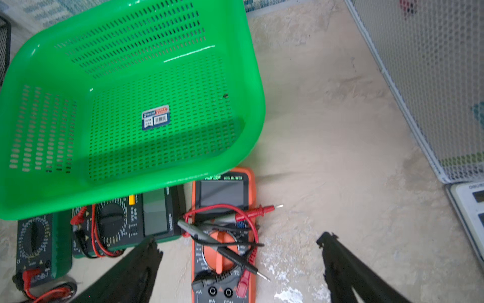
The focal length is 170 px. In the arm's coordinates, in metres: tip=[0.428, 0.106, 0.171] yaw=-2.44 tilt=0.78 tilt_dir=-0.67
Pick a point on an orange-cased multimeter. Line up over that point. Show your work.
Orange-cased multimeter: at (229, 187)
Going straight down, the gripper lands at: (259, 224)
Gap right in the picture ≈ -0.034 m
Gap up in the picture ≈ 0.042 m
Picture right, in the arm's axes = (cos(yaw), sin(yaw)) = (cos(-2.44), sin(-2.44)) = (-0.764, -0.645)
Picture up, in the arm's axes = (-sin(yaw), cos(yaw)) = (0.645, -0.764)
Move = gap right × picture right + gap up × picture up = -0.034 × (-0.764, -0.645) + 0.042 × (0.645, -0.764) = (0.053, -0.010) m
New position = tip + move = (0.428, 0.106) + (0.053, -0.010) = (0.481, 0.096) m
Distance to move = √(0.053² + (-0.010)²) = 0.054 m
Already lined up (within 0.02 m)? 0.054 ≥ 0.02, so no
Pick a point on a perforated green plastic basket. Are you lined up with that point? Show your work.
Perforated green plastic basket: at (131, 58)
Going straight down, the gripper lands at: (259, 224)
Gap right in the picture ≈ -0.228 m
Gap up in the picture ≈ 0.263 m
Picture right, in the arm's axes = (cos(yaw), sin(yaw)) = (cos(-2.44), sin(-2.44)) = (-0.764, -0.645)
Picture up, in the arm's axes = (-sin(yaw), cos(yaw)) = (0.645, -0.764)
Move = gap right × picture right + gap up × picture up = -0.228 × (-0.764, -0.645) + 0.263 × (0.645, -0.764) = (0.344, -0.054) m
New position = tip + move = (0.428, 0.106) + (0.344, -0.054) = (0.772, 0.052) m
Distance to move = √(0.344² + (-0.054)²) = 0.348 m
Lined up (within 0.02 m)? 0.348 ≥ 0.02, so no
